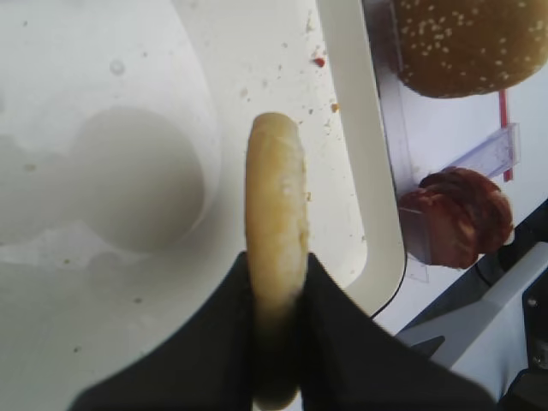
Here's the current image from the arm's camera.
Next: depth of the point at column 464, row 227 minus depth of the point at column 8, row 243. 80 mm
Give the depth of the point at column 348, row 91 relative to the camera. 243 mm
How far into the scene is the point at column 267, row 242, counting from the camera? 94 mm
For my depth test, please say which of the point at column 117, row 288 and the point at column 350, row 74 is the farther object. The point at column 350, row 74
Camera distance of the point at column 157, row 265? 197 mm
